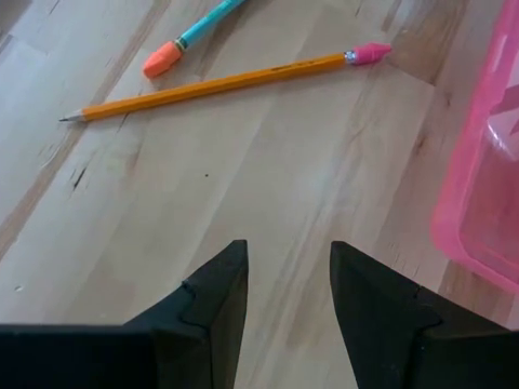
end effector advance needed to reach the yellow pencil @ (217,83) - 115 millimetres
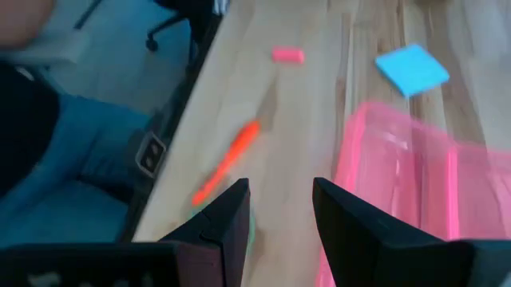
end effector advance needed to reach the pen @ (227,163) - 209 millimetres
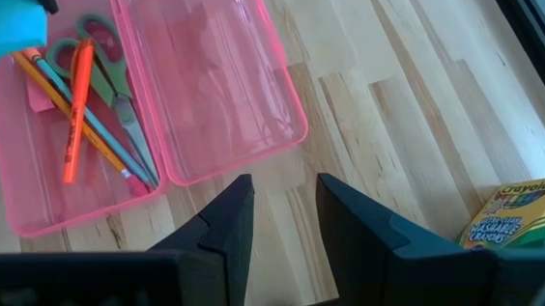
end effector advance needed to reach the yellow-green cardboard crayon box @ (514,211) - 119 millimetres
